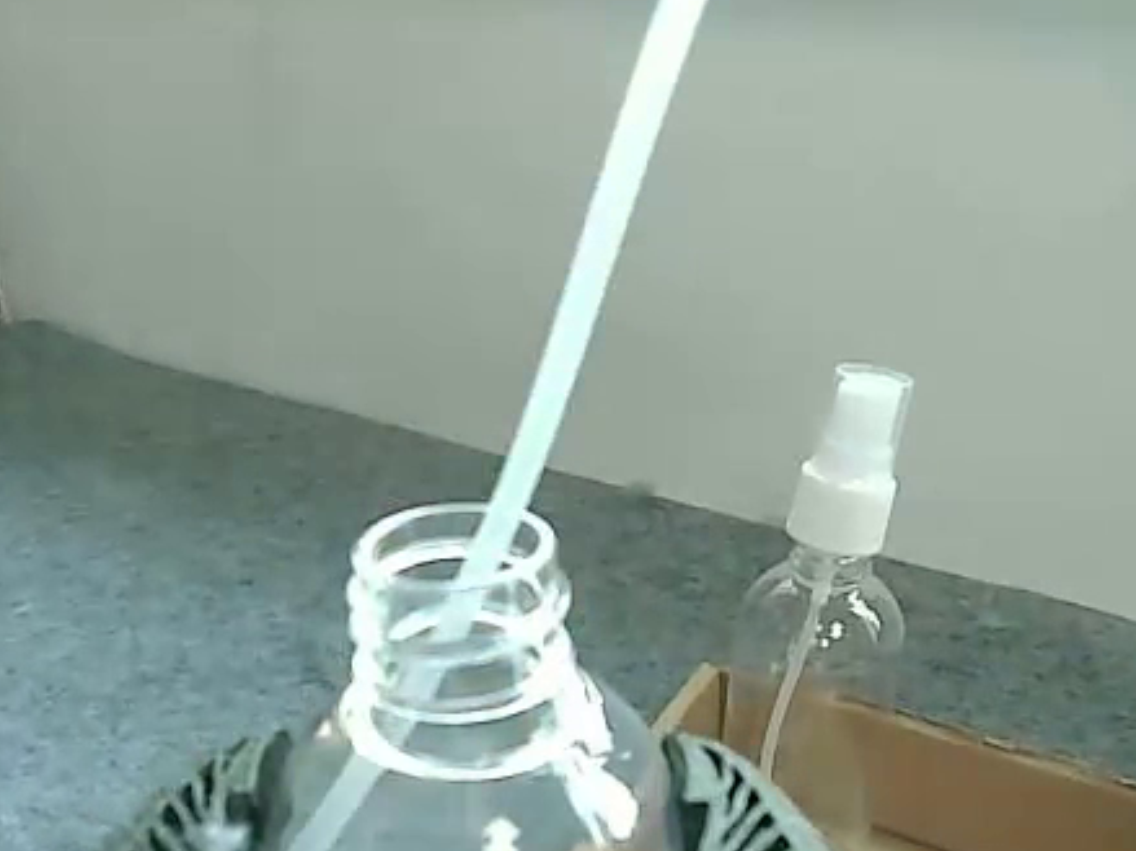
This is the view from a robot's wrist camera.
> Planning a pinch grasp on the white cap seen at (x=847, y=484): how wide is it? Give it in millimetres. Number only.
17
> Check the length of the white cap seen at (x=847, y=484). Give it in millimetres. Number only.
44
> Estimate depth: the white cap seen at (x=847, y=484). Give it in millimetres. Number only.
266
